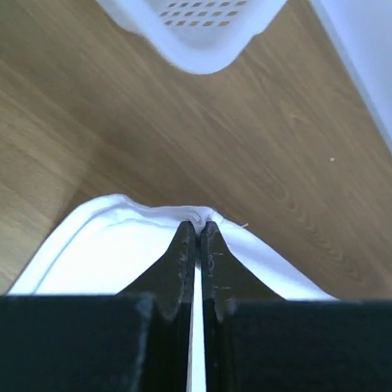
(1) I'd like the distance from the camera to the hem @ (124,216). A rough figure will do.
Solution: 32 centimeters.
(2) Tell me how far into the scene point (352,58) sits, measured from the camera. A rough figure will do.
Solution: 47 centimeters.
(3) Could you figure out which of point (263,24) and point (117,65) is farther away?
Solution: Point (117,65).
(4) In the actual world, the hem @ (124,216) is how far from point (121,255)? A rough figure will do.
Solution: 3 centimeters.
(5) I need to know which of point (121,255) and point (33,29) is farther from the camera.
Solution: Point (121,255).
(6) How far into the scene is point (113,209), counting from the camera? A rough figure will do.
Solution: 31 centimeters.
